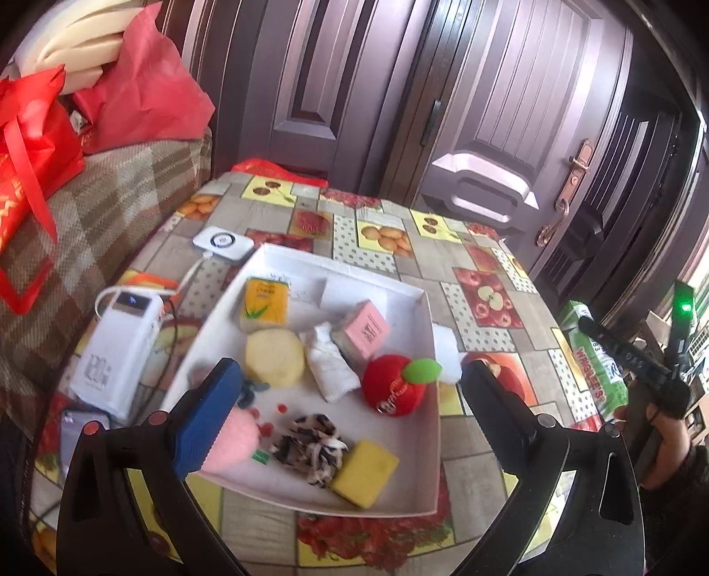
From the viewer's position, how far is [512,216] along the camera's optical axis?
939 mm

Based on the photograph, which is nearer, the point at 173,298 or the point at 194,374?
the point at 194,374

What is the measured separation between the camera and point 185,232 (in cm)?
40.7

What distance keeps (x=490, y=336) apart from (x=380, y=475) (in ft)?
1.043

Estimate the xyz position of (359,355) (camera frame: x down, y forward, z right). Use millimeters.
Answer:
(71, 293, 10)

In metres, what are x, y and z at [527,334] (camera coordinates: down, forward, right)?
(0.085, 0.442, 0.341)

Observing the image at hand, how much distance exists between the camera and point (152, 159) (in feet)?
1.278

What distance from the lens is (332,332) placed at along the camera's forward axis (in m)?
0.297

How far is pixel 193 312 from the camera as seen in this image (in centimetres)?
31.0

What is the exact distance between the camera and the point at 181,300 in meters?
0.317

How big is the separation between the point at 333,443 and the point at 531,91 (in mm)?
1114

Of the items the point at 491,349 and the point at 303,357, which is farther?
the point at 491,349

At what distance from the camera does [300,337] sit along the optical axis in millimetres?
301

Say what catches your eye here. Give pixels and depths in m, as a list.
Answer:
- white power bank (120, 346): 0.202 m
- small white charger (224, 242): 0.396 m
- red plush apple (397, 388): 0.256 m
- rolled white cloth (330, 366): 0.271 m
- pale round sponge (275, 358): 0.267 m
- white tray (412, 448): 0.249 m

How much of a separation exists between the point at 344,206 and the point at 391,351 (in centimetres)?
38.4

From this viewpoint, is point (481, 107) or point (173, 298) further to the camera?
point (481, 107)

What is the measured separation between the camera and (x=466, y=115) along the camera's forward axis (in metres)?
0.714

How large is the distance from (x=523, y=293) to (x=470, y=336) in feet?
0.791
